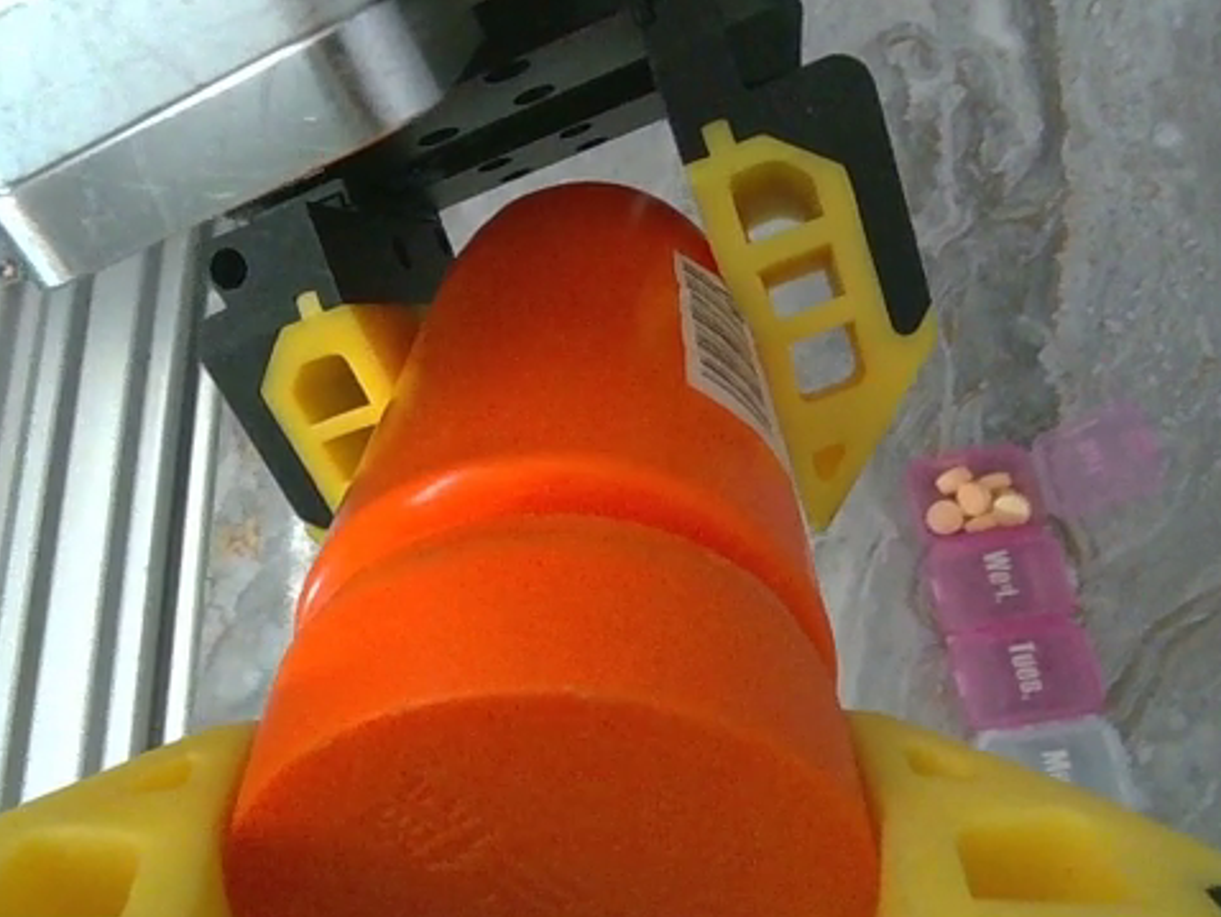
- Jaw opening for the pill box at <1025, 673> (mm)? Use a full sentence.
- Edge to edge, the pill box at <1025, 673> spans 41 millimeters.
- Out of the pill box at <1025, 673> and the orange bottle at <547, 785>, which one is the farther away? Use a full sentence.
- Between the pill box at <1025, 673> and the orange bottle at <547, 785>, the more distant from the lens is the pill box.
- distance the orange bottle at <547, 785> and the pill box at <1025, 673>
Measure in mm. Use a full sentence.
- The estimated distance from the pill box at <1025, 673> to the orange bottle at <547, 785> is 279 millimeters.
